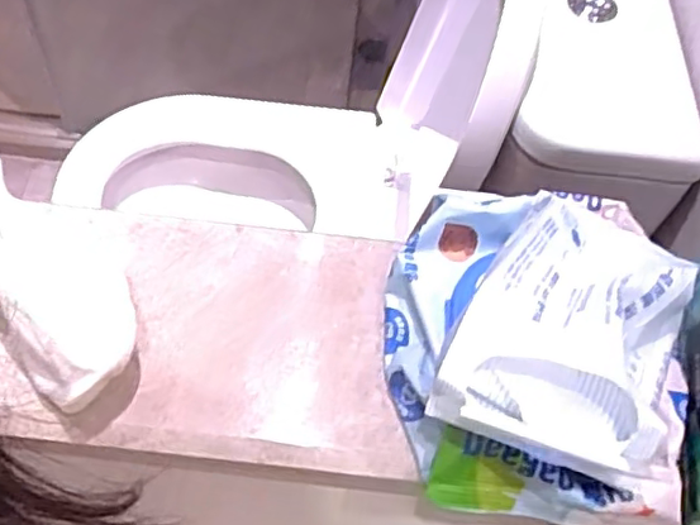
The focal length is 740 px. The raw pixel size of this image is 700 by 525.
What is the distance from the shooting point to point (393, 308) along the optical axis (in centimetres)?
40.0

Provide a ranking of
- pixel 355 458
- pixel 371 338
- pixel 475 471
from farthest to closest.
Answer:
pixel 371 338 → pixel 355 458 → pixel 475 471

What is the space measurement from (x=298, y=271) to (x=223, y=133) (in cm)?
74.8

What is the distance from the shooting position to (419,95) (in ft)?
3.68

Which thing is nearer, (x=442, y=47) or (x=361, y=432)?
(x=361, y=432)

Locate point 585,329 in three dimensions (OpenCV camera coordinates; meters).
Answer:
(0.099, 0.028, 0.313)

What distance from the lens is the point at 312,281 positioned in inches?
16.57

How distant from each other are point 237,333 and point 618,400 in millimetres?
196

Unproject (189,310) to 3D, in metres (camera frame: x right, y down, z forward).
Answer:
(-0.087, 0.026, 0.401)

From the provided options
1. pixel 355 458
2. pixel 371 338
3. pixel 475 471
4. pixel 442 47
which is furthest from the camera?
pixel 442 47

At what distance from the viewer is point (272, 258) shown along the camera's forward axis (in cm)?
42.6

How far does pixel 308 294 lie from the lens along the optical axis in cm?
41.6

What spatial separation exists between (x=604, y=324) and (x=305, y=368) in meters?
0.15

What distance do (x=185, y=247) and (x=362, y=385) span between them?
0.13m

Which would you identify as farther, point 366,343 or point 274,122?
point 274,122

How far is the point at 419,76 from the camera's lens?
1098mm

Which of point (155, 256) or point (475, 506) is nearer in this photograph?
point (475, 506)

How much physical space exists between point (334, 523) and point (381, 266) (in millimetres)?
148

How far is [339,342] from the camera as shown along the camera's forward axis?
1.317ft

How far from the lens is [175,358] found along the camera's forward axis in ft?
1.27

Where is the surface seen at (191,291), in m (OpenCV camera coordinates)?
(-0.087, 0.016, 0.408)

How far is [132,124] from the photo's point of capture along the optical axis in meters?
1.12

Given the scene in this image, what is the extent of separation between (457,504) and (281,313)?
0.14m
